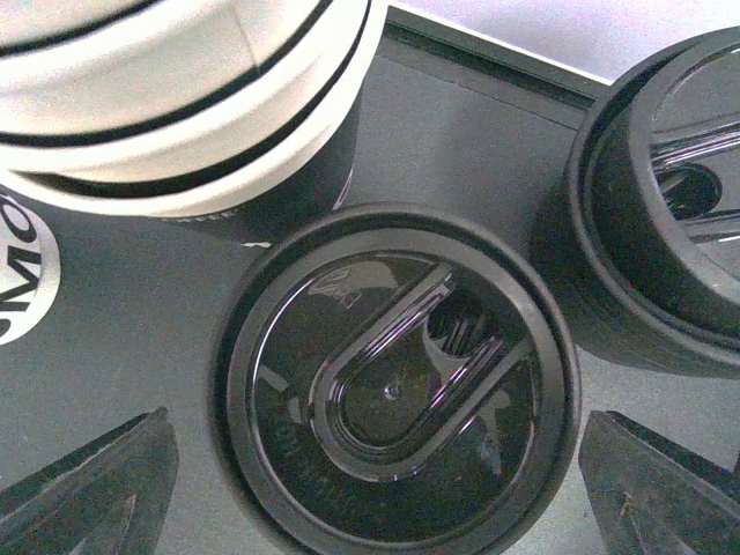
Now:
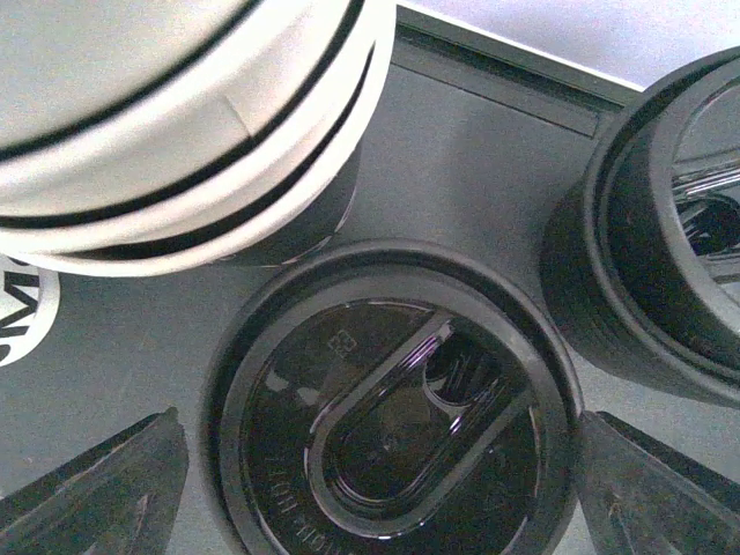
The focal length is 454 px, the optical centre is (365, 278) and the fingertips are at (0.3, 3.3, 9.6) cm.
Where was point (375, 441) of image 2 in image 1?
[377, 391]
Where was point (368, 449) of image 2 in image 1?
[371, 398]
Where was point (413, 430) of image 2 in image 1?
[415, 381]
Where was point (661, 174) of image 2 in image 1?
[641, 142]
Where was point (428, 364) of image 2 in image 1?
[429, 321]
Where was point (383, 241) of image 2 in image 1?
[379, 203]
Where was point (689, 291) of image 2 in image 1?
[668, 251]
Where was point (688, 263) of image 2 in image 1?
[667, 224]
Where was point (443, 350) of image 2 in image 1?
[444, 310]
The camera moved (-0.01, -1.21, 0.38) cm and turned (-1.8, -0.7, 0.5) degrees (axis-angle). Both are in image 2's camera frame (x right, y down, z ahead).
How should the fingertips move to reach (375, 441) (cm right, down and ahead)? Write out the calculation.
Match in image 1: (377, 391)
Lens distortion: small
With the camera's turn undone = (377, 391) rotated by (1.8, 0.7, -0.5) degrees = (383, 376)
Shift in y = 376 − 441 = -65 px
Pixels from centre = 376 − 278 = 98 px
Depth = (focal length × move down − pixels from centre × move ahead) ÷ shift = (454 × (-1.21) − 98 × 0.38) ÷ (-65) = (-549.34 − 37.24) ÷ (-65) = -586.58 ÷ (-65) = 9.0 cm
Right of the camera = (x − centre x) × depth ÷ focal length = (375 − 365) × 9.0 ÷ 454 = 0.2 cm
Down from the camera = (y − centre y) × depth ÷ focal length = (441 − 278) × 9.0 ÷ 454 = 3.2 cm
Offset = (right, down, depth) − fingertips = (0.2, 3.2, 9.0) − (0.3, 3.3, 9.6) = (-0.1, -0.1, -0.6) cm
Would the fingertips close on that exact spot? yes
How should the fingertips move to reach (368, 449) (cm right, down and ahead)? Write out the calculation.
Match in image 1: (371, 398)
Lens distortion: small
With the camera's turn undone = (371, 398) rotated by (1.8, 0.7, -0.5) degrees = (377, 383)
Shift in y = 383 − 449 = -66 px
Pixels from centre = 383 − 278 = 105 px
Depth = (focal length × move down − pixels from centre × move ahead) ÷ shift = (454 × (-1.21) − 105 × 0.38) ÷ (-66) = (-549.34 − 39.9) ÷ (-66) = -589.24 ÷ (-66) = 8.9 cm
Right of the camera = (x − centre x) × depth ÷ focal length = (368 − 365) × 8.9 ÷ 454 = 0.1 cm
Down from the camera = (y − centre y) × depth ÷ focal length = (449 − 278) × 8.9 ÷ 454 = 3.4 cm
Offset = (right, down, depth) − fingertips = (0.1, 3.4, 8.9) − (0.3, 3.3, 9.6) = (-0.2, 0.1, -0.7) cm
Would the fingertips close on that exact spot? yes
